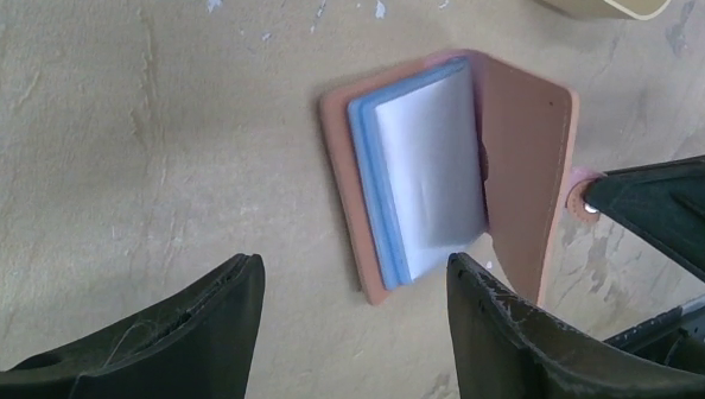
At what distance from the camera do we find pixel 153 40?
0.551 feet

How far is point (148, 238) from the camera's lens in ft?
0.609

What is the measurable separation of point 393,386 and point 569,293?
0.159m

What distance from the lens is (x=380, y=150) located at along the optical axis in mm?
218

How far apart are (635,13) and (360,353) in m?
0.226

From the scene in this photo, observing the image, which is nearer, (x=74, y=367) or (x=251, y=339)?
(x=74, y=367)

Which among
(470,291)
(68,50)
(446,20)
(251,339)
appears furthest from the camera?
(446,20)

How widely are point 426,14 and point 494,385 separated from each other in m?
0.179

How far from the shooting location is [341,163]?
220mm

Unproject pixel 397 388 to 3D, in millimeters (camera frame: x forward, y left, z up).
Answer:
(285, -25, -104)

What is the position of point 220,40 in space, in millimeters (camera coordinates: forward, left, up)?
(179, 46, 56)

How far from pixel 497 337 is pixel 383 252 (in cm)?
15.0

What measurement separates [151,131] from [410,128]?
0.104 m

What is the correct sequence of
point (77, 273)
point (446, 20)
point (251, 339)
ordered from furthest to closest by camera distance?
point (446, 20) > point (77, 273) > point (251, 339)

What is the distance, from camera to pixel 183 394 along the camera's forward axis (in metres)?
0.089

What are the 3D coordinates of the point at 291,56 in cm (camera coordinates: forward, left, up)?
(19.5, 2.3, 5.5)

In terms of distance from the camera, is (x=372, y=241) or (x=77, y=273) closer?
(x=77, y=273)

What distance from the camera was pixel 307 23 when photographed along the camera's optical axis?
19.5 centimetres

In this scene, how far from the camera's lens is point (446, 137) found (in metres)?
0.231

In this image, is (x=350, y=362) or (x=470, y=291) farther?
(x=350, y=362)

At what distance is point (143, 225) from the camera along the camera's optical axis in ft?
0.601

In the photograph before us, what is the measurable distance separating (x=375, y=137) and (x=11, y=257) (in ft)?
0.441

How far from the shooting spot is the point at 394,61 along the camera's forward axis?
22.2 cm
